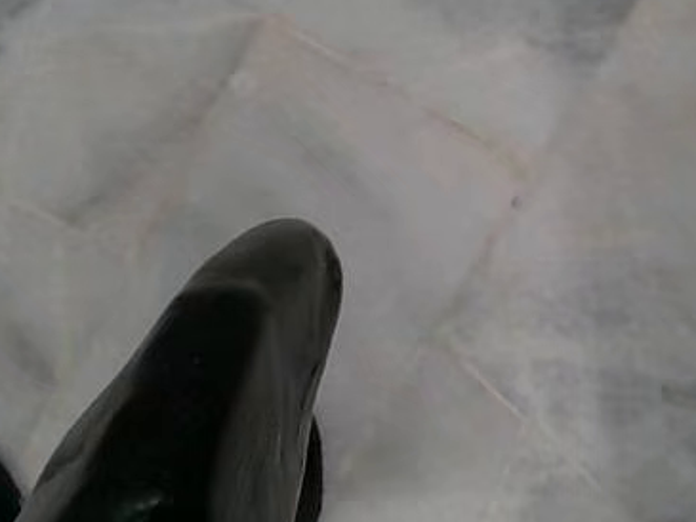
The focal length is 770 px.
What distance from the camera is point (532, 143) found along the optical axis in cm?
63.8

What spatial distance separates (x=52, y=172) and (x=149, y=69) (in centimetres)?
12.1

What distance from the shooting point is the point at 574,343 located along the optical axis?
0.626 metres

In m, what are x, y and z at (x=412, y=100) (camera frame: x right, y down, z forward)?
(0.055, -0.137, 0.652)

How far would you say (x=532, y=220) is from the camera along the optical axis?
63.5cm

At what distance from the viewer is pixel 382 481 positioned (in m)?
0.640

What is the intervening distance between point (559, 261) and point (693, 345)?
12.8 cm

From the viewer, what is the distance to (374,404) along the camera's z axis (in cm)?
64.3

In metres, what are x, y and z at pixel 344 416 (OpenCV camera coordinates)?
(-0.002, 0.127, 0.646)

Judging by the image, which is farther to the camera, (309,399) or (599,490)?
(599,490)

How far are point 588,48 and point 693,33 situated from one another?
0.297 ft

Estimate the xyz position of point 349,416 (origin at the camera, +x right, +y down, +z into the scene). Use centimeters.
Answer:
(0.3, 12.7, 64.5)

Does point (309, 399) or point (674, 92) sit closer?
point (309, 399)

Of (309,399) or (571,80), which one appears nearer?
(309,399)

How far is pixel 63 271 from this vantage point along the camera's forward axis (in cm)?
68.1

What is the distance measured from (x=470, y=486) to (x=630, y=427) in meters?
0.139

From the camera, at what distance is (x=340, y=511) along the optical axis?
0.643 m

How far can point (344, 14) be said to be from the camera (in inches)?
26.11

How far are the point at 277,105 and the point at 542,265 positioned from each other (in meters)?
0.262

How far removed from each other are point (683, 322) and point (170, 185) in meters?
0.444

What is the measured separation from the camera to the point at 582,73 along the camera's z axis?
2.085ft
